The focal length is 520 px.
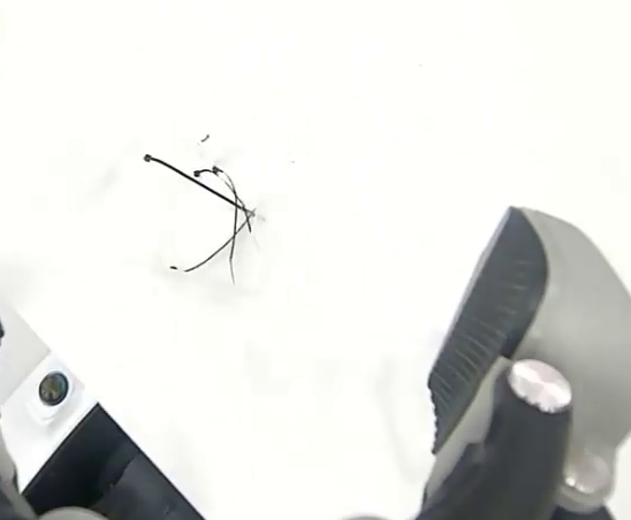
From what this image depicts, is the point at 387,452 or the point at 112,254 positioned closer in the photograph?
the point at 387,452

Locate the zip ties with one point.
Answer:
(236, 207)

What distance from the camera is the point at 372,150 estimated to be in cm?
36.4

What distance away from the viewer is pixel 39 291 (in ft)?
1.310

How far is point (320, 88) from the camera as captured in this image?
37.9cm

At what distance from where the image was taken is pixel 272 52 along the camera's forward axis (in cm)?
39.3

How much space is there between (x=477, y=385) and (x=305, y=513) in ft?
0.909

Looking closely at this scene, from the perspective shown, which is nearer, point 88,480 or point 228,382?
point 228,382

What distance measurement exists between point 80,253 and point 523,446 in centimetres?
39.0

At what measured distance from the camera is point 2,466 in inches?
2.95

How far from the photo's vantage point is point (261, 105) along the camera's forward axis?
38.7 cm

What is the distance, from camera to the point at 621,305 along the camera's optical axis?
9.5cm

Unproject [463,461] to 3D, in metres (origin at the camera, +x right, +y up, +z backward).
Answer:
(0.019, -0.028, -0.081)

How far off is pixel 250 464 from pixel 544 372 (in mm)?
293

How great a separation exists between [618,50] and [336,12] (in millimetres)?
183

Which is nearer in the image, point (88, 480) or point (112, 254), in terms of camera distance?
point (112, 254)

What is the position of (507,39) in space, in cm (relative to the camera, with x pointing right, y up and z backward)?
(12.2, 14.9, -35.7)

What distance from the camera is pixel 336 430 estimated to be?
33.9 centimetres
